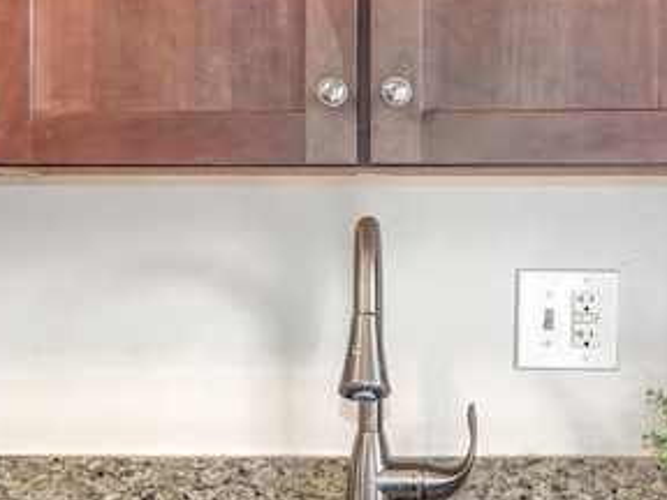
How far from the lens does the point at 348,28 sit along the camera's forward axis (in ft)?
5.16

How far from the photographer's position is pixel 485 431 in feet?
6.14

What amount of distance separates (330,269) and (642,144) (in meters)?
0.48

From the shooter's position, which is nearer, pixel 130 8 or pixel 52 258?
pixel 130 8

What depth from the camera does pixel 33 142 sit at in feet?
5.24

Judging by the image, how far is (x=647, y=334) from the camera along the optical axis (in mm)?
1864

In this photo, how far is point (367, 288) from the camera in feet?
5.79

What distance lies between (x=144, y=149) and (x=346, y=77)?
220 mm

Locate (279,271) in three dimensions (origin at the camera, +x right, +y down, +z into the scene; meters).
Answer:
(-0.07, 0.03, 1.89)

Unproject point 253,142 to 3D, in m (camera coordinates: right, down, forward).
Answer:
(-0.08, -0.11, 1.58)

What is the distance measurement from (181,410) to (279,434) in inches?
4.8

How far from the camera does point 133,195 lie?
6.24 ft

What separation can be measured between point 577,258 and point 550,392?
0.55 feet

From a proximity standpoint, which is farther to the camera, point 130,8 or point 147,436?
point 147,436

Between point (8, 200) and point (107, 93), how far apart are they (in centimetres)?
38

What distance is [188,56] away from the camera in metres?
1.59

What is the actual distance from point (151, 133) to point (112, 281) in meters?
0.36

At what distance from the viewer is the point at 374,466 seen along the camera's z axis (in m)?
1.78

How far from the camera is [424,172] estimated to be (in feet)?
5.45

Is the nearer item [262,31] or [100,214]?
[262,31]

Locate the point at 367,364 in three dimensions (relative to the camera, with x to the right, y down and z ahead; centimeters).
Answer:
(4, 13, 176)
